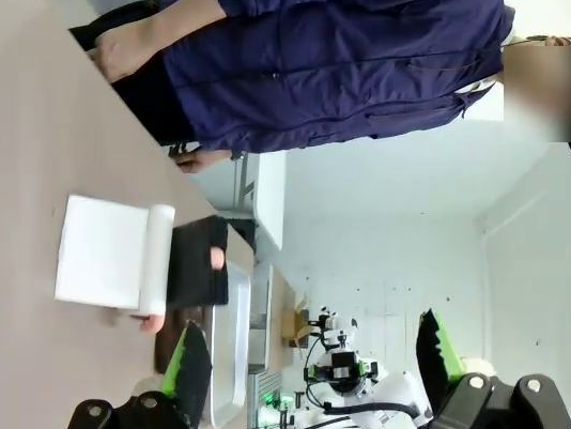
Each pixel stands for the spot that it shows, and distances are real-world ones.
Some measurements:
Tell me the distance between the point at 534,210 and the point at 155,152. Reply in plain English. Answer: The Euclidean distance from the point at 534,210 to the point at 155,152 measures 316cm.
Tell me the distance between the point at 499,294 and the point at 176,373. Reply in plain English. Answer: The Euclidean distance from the point at 499,294 to the point at 176,373 measures 406cm.
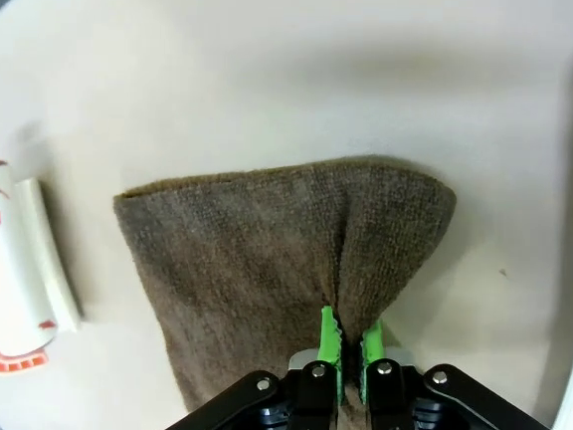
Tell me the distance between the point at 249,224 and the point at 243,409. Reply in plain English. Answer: The Euclidean distance from the point at 249,224 to the point at 243,409 measures 8cm.
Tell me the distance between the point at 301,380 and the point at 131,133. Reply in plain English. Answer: The Euclidean distance from the point at 301,380 to the point at 131,133 measures 14cm.
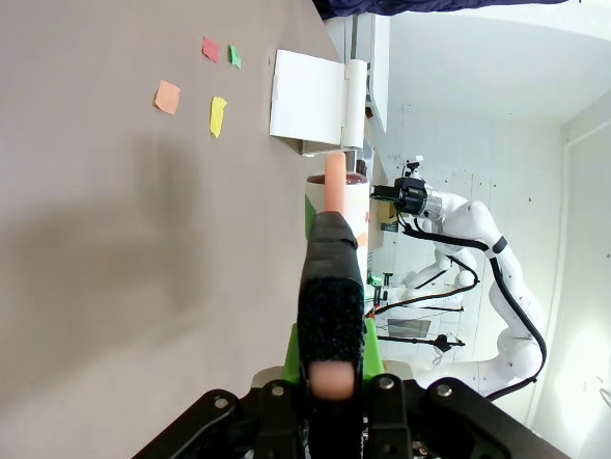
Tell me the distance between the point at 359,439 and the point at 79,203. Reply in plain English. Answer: The Euclidean distance from the point at 359,439 to the point at 79,203 measures 17cm.
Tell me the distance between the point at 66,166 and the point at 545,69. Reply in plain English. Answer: The Euclidean distance from the point at 66,166 to the point at 545,69 measures 330cm.
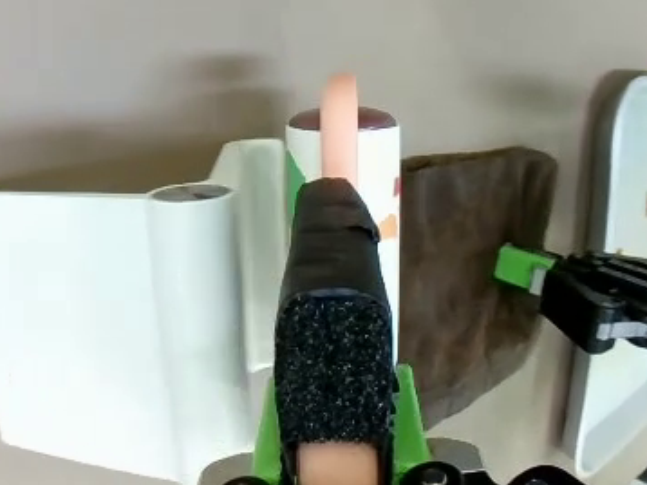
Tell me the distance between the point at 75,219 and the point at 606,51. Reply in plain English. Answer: The Euclidean distance from the point at 75,219 to the point at 606,51 measures 43cm.
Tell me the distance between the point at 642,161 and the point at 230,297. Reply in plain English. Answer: The Euclidean distance from the point at 642,161 to the point at 230,297 measures 49cm.
